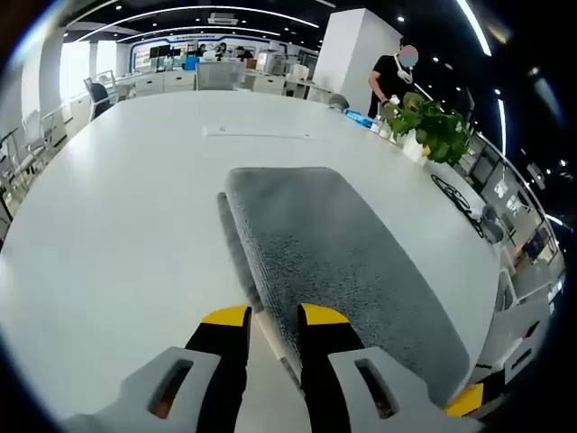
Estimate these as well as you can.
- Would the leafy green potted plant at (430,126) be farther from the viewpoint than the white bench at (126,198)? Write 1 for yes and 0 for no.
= 1
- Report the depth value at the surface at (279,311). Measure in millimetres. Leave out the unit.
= 119
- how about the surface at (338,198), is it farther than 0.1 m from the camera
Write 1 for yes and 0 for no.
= 1
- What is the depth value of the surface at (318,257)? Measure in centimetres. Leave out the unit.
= 16.1
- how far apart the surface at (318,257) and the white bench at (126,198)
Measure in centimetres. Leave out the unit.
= 23.7
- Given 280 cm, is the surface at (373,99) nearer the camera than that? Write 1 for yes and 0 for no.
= 1
